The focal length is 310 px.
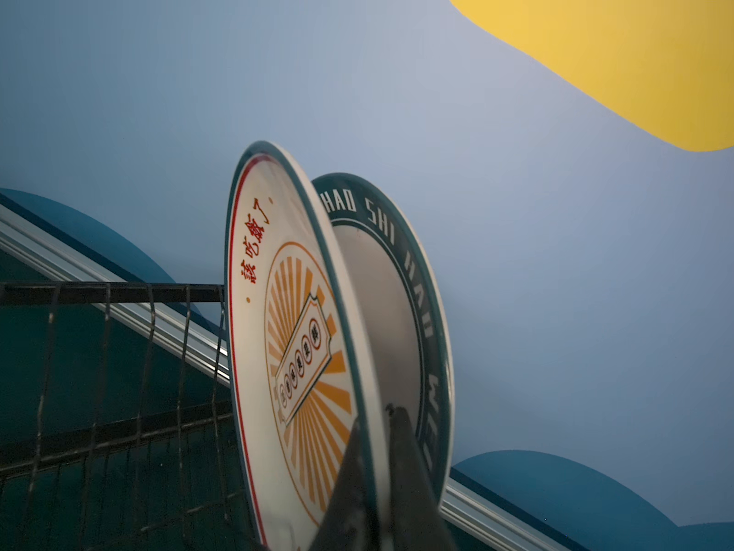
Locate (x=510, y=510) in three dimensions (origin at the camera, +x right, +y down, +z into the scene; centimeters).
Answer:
(19.6, 29.7, 44.2)

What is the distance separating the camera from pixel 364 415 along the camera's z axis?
0.233 ft

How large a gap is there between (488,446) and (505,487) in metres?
0.074

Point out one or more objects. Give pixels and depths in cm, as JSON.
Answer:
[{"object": "held sunburst plate", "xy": [289, 334], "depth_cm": 16.2}, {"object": "lettered plate", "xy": [413, 286], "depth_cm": 11.8}]

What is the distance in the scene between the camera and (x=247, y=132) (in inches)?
12.02

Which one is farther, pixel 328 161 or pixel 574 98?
pixel 328 161

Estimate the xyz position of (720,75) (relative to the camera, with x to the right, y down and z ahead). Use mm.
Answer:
(243, -128, 200)

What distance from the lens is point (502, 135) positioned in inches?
9.80

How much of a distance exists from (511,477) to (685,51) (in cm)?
45.0

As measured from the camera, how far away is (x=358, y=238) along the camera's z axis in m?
0.141

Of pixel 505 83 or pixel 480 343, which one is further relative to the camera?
pixel 480 343

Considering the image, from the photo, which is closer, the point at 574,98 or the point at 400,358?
the point at 400,358

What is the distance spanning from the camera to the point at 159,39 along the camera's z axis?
287 mm

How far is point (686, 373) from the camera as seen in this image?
0.304m

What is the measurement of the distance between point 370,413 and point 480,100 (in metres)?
0.253

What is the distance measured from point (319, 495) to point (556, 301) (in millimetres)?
267

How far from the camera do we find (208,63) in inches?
11.20

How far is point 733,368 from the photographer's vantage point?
0.955ft
